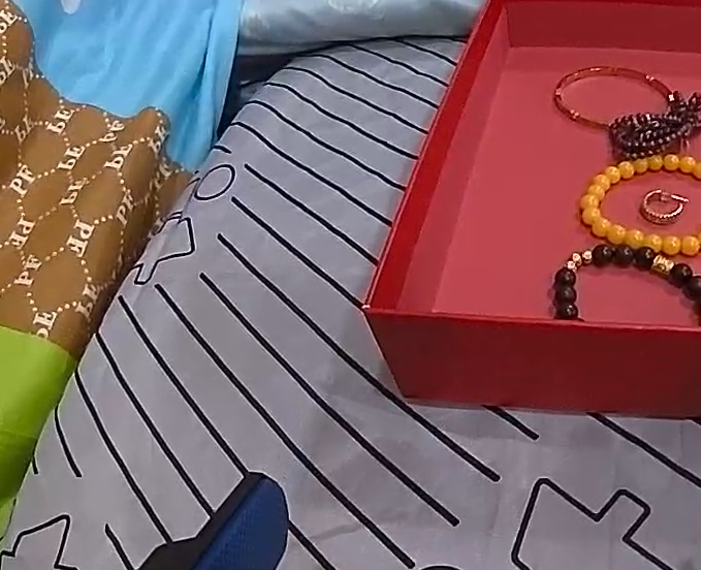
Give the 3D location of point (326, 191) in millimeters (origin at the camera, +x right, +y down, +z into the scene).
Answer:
(-12, -44, 299)

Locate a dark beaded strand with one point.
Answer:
(656,123)

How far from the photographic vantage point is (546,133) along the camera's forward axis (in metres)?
0.29

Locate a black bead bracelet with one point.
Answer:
(635, 283)

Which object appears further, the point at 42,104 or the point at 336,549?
the point at 42,104

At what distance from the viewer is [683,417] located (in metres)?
0.17

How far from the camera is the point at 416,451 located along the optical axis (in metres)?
0.20

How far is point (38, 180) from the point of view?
0.33 metres

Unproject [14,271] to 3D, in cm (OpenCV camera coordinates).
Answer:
(-17.6, -0.7, 29.5)

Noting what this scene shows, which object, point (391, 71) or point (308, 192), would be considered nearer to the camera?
point (308, 192)

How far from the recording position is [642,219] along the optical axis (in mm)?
236

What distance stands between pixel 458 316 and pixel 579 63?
0.729 feet

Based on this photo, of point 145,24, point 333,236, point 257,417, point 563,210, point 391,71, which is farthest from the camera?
point 145,24

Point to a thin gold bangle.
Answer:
(604, 94)

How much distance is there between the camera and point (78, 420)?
24.9 cm

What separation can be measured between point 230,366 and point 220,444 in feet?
0.11

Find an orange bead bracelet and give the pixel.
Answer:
(656, 216)

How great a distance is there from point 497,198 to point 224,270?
0.12m

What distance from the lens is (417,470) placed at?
196mm

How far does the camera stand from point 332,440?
0.21 metres

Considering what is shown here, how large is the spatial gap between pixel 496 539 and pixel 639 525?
43 mm
